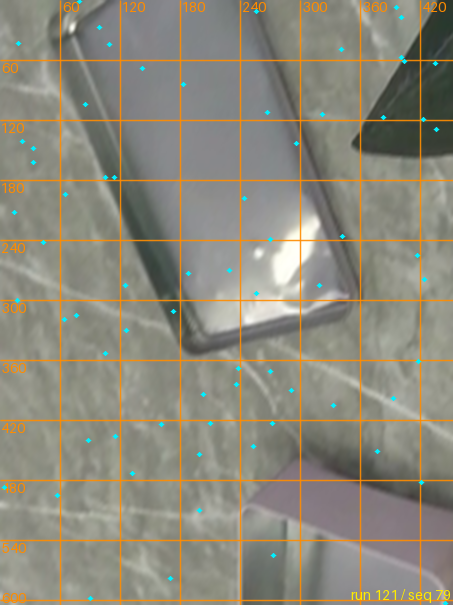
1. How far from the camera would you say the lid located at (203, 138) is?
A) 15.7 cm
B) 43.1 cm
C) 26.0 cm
B) 43.1 cm
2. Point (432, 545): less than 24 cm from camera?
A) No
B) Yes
A) No
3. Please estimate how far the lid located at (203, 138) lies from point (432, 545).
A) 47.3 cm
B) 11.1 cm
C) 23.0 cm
C) 23.0 cm
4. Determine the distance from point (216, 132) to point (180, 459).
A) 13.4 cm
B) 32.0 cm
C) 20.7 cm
C) 20.7 cm
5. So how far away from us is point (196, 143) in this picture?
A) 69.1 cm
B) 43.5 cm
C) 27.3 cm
B) 43.5 cm
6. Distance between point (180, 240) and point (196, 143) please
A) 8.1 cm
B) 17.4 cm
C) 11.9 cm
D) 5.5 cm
D) 5.5 cm
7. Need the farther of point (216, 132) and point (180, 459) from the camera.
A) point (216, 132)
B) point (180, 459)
B) point (180, 459)
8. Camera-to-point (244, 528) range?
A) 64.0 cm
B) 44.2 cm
B) 44.2 cm
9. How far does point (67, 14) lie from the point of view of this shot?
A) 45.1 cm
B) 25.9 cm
A) 45.1 cm
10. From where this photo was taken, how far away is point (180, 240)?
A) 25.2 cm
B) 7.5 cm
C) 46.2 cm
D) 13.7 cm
C) 46.2 cm
